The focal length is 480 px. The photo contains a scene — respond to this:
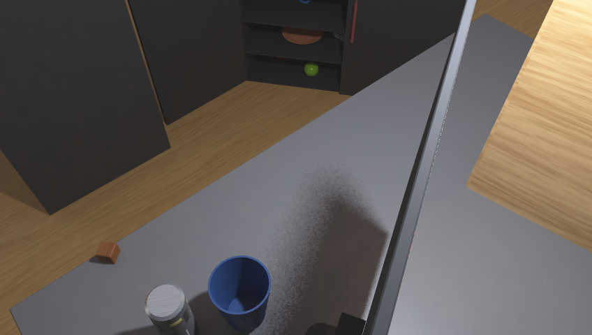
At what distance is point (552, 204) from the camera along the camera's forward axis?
812 millimetres

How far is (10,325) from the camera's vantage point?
1378 mm

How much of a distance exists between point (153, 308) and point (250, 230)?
26.1 centimetres

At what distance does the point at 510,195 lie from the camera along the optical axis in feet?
2.810

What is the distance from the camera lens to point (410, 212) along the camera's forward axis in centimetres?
27.0

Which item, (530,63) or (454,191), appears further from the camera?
(454,191)

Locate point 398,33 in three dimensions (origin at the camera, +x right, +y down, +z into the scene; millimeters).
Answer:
(368, -481, 1702)

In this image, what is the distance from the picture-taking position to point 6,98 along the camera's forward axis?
4.125 feet

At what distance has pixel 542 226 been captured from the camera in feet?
2.815

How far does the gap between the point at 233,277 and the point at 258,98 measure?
51.92 inches

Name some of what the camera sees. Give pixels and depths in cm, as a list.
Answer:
- can (170, 310): 62.3 cm
- cup (241, 291): 76.5 cm
- block (108, 252): 79.6 cm

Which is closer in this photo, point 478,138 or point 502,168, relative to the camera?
point 502,168

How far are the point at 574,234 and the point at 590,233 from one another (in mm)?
27

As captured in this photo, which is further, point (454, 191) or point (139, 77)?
point (139, 77)

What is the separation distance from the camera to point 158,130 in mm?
1696

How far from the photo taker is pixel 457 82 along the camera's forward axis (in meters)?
1.100

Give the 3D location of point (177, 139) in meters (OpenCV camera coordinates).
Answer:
(-0.454, -0.109, 1.826)

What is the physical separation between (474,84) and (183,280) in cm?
76.9
